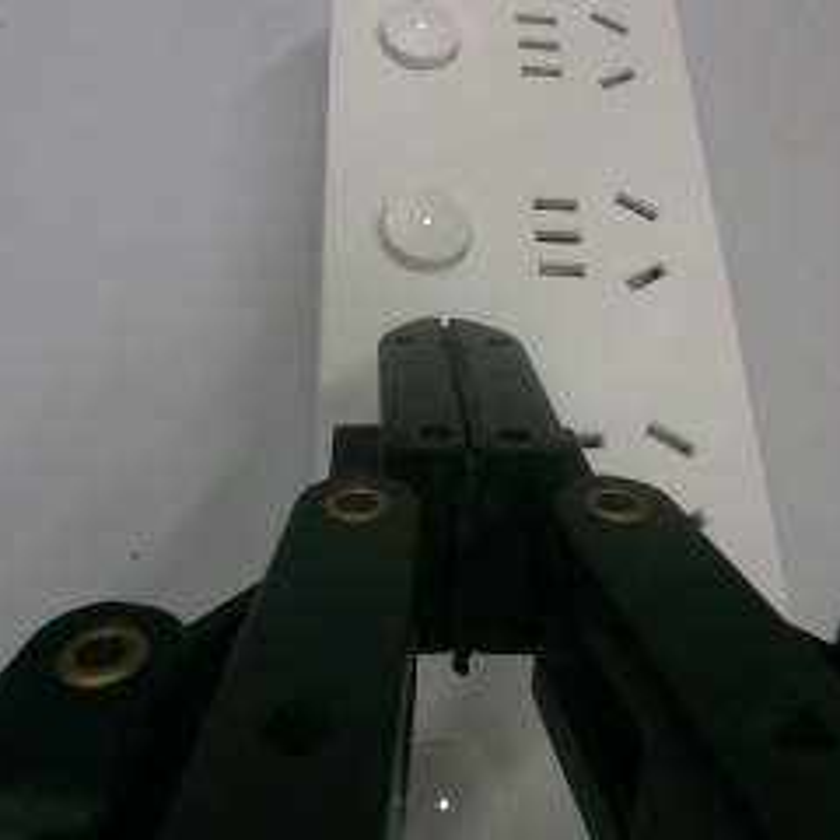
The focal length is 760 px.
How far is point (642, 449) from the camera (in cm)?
11.6
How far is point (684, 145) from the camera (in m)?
0.139
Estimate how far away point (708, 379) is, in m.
0.121
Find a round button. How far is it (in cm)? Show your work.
Location: (421, 229)
Opposite edges: (379, 231), (470, 231)
Size in the image = 470 − 379 = 91 px
True size ≈ 1.5 cm
Distance from the camera = focal length × true size ÷ size in the image = 760 × 1.5 ÷ 91 = 12.5 cm
